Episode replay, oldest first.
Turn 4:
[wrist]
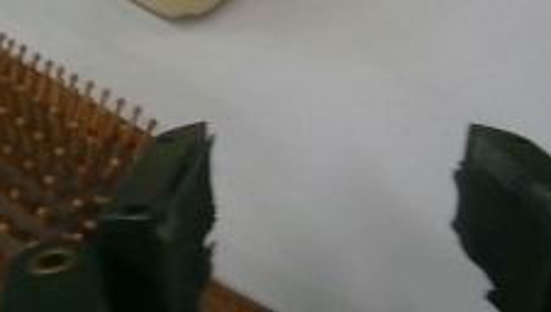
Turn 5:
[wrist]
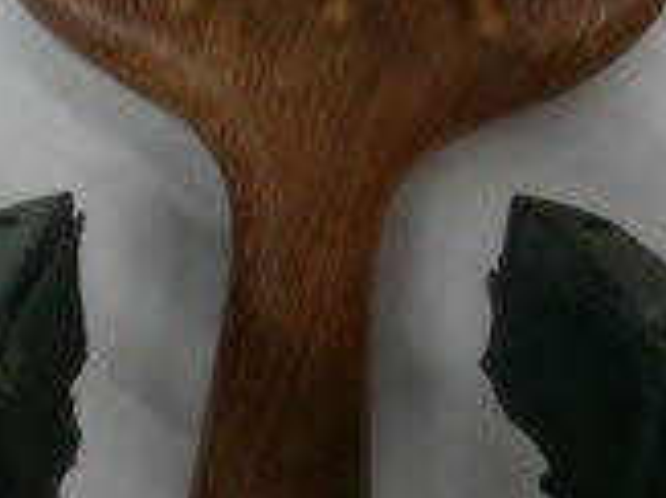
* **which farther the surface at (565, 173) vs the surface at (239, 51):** the surface at (565, 173)
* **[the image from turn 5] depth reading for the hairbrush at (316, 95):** 9 cm
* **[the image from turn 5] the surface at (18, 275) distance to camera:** 7 cm
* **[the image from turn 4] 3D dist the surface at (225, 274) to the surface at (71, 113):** 8 cm
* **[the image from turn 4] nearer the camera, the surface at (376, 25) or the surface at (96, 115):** the surface at (96, 115)
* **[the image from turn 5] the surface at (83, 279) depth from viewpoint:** 11 cm
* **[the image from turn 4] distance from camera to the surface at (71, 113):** 19 cm
